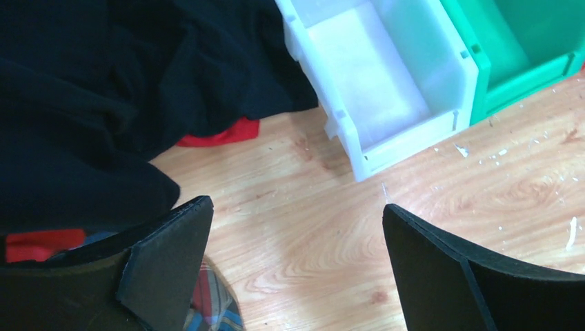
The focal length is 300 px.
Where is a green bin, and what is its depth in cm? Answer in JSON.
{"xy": [523, 34], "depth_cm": 31.7}
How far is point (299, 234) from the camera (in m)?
0.302
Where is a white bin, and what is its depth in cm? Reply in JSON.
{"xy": [379, 49], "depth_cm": 31.8}
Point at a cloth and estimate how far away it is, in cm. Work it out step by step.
Position in the image: (244, 131)
Edge pixels: (177, 143), (258, 126)
Size in the image = √((258 − 177)² + (143 − 126)²) = 83 px
Physical size ≈ 8.4 cm
Depth = focal length × physical size ÷ size in the image = 300 × 8.4 ÷ 83 = 30.4 cm
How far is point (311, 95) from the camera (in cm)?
30.4
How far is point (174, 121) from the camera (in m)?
0.283
